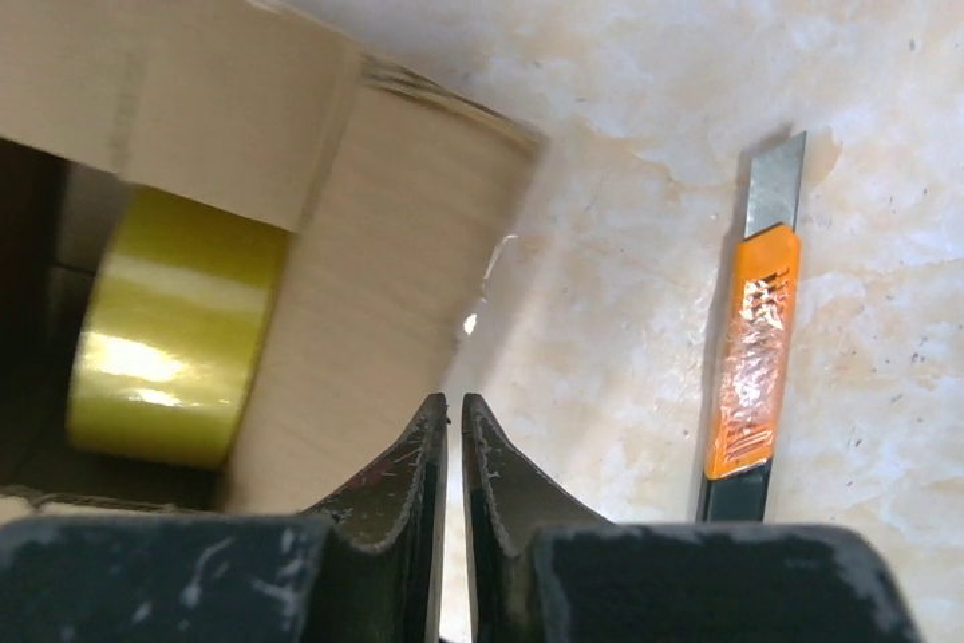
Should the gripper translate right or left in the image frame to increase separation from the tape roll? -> right
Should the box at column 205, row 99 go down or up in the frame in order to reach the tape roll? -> down
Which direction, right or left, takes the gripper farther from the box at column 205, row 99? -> right
